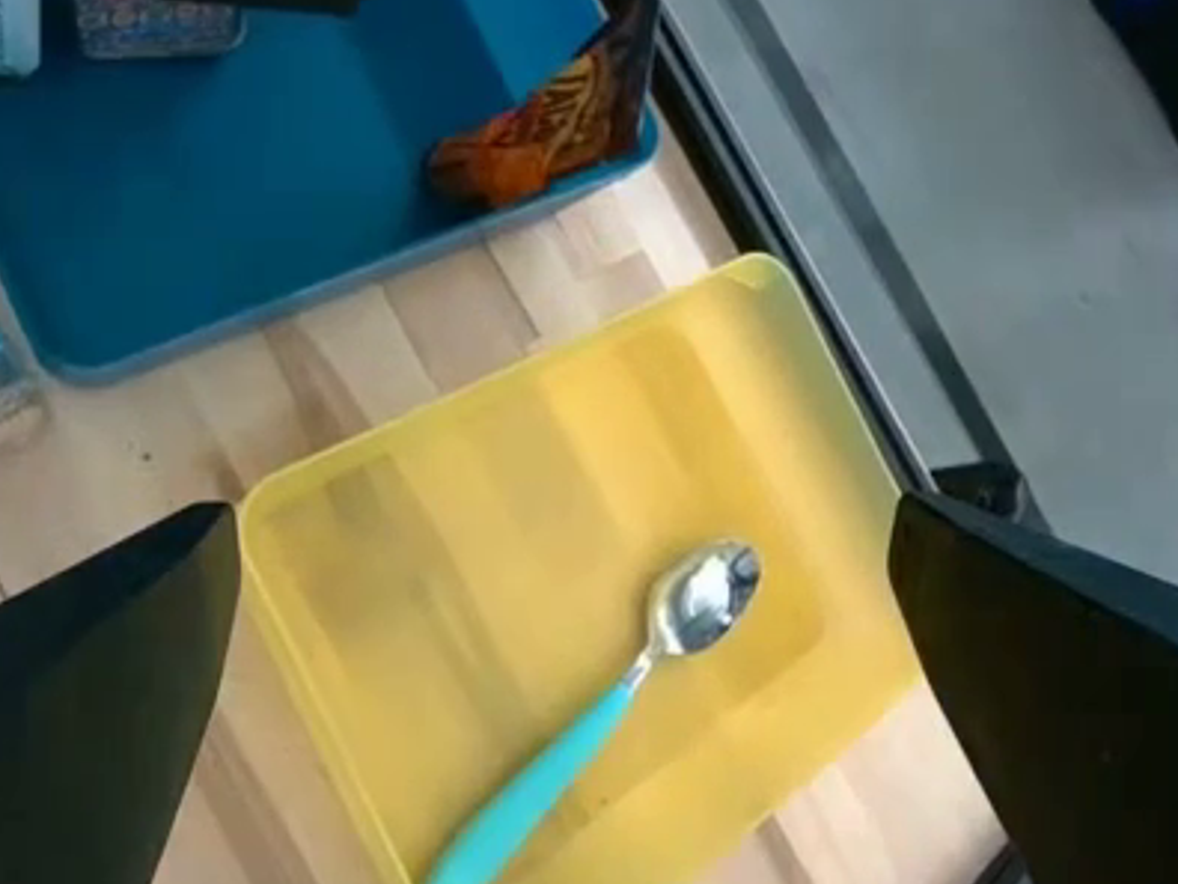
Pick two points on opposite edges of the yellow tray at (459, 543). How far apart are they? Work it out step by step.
True span ≈ 22.1 cm
Edges: (490, 379), (721, 856)
Span in the image = √((721 − 490)² + (856 − 379)²) = 530 px
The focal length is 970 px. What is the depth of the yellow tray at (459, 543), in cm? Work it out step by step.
Distance = focal length × true span ÷ span in the image = 970 × 22.1 ÷ 530 = 40.4 cm
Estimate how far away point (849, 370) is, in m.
0.484
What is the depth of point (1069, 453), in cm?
186.8
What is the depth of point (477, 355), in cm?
41.5
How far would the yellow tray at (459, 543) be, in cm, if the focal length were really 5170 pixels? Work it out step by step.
Distance = focal length × true span ÷ span in the image = 5170 × 22.1 ÷ 530 = 215.6 cm
